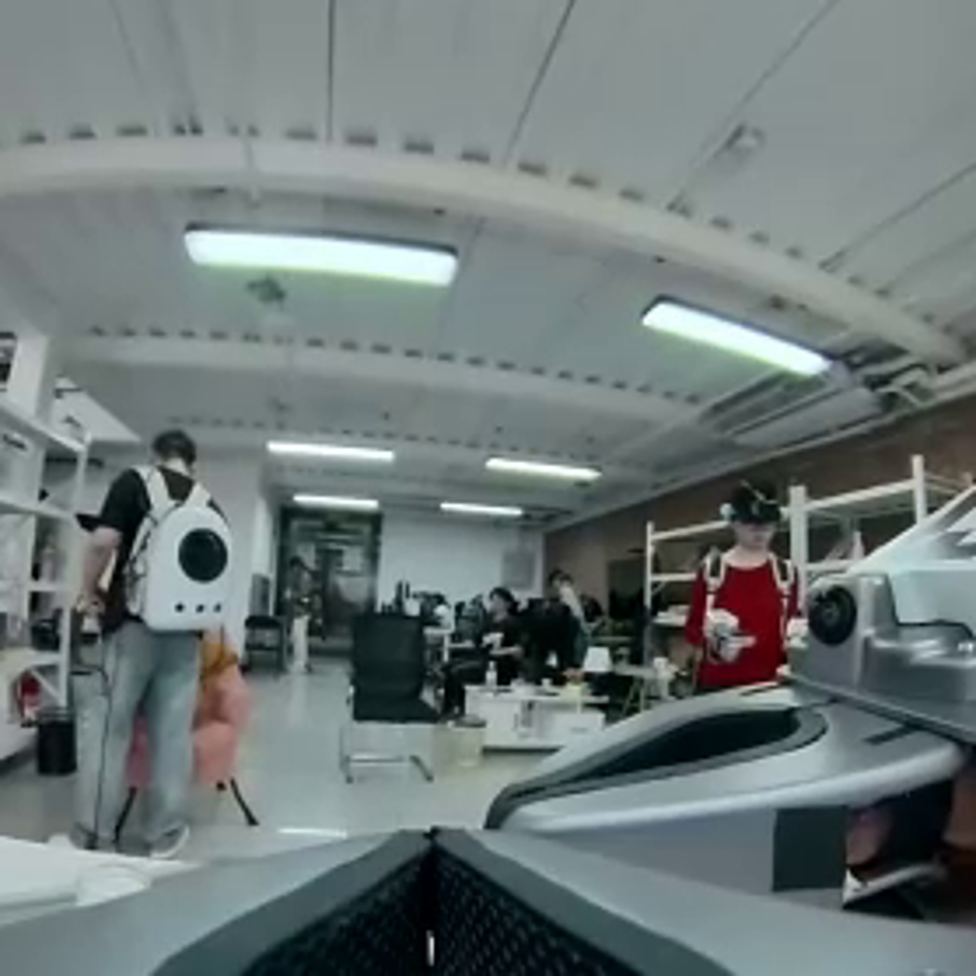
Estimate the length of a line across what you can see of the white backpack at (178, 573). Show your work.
Actual size ≈ 44.8 cm
Endpoints: (173, 627), (187, 494)
Size in the image = √((187 − 173)² + (627 − 494)²) = 134 px
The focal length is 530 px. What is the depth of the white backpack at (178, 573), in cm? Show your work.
Depth = focal length × actual size ÷ size in the image = 530 × 44.8 ÷ 134 = 177.2 cm
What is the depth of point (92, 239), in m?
2.37
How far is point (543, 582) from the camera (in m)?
5.64
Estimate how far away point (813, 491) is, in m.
3.76
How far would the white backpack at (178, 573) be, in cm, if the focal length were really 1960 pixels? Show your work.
Depth = focal length × actual size ÷ size in the image = 1960 × 44.8 ÷ 134 = 655.3 cm
